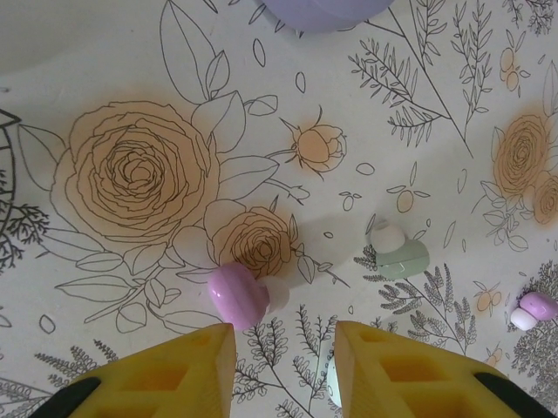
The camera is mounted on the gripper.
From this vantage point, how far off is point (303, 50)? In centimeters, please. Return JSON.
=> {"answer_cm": 10.3}
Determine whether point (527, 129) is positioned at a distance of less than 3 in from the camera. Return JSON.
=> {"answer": false}
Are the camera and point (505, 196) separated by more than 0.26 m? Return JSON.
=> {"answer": false}
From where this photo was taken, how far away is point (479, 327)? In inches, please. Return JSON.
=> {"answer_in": 7.3}
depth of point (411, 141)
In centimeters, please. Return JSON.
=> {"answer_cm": 13.1}
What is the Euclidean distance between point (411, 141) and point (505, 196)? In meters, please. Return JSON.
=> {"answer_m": 0.073}
